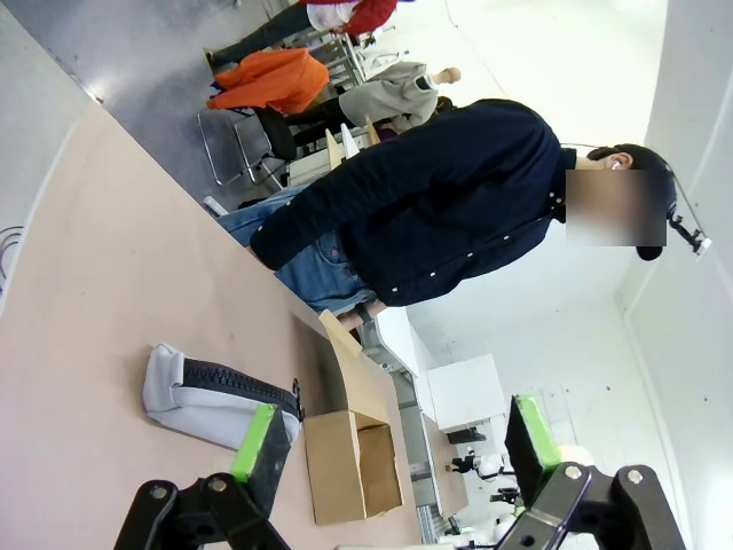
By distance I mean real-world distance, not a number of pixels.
Distance of point (380, 402) relative to point (432, 53)?
243 cm
Distance of point (233, 185) relative to point (159, 23)?
111 cm
Distance of point (242, 397) relative to point (182, 120)?
206 cm
What's the distance to point (182, 120) from the camera position?
197 cm
Distance of point (380, 402) from the lens?
84 cm
Estimate the extra distance from the camera to point (432, 53) compared with point (183, 71).
40 cm
